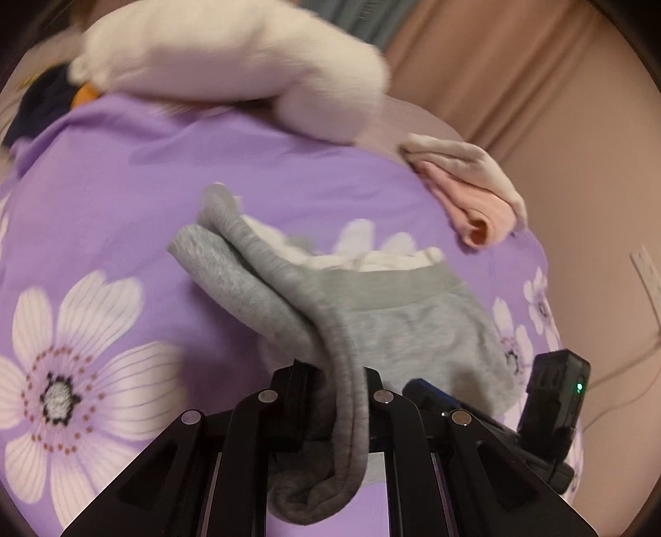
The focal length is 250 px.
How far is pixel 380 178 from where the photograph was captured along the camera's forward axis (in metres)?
0.353

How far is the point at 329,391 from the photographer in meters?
0.089

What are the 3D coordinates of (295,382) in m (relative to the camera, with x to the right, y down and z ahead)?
(-0.012, 0.036, 0.088)

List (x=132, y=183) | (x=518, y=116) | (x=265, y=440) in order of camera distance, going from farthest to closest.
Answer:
(x=518, y=116), (x=132, y=183), (x=265, y=440)

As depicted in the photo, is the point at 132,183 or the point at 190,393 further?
the point at 132,183

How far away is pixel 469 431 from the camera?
5.8cm

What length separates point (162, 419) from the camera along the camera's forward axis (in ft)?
0.453

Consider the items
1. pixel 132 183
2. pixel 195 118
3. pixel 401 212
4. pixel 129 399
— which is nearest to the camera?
pixel 129 399

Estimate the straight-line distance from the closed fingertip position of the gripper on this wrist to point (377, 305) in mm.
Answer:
141

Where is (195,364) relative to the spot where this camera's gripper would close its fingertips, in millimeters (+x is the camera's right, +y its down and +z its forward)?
(-105, 29, 44)

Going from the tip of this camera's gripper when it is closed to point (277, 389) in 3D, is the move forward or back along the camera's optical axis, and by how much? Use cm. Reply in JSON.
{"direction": "back", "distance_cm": 4.6}

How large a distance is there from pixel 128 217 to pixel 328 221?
0.240 metres

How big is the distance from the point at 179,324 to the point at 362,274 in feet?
0.594

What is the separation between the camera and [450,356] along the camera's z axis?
270 mm

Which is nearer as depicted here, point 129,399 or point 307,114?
point 129,399

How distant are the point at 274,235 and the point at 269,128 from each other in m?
0.154

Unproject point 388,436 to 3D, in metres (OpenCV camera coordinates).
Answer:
(0.018, 0.046, 0.066)

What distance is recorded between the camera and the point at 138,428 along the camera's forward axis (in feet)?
0.407

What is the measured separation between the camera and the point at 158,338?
0.558 ft

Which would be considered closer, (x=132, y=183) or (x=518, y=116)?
(x=132, y=183)

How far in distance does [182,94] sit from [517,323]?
2.246 ft

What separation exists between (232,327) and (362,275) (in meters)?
0.136

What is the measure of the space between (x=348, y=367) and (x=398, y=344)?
18.6cm

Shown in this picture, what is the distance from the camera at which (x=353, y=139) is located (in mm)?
333

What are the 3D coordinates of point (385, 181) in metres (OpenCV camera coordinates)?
(0.084, -0.154, 0.356)

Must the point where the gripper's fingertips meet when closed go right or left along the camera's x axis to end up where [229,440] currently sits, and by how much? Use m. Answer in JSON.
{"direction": "left", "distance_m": 0.027}

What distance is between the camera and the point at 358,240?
316 mm
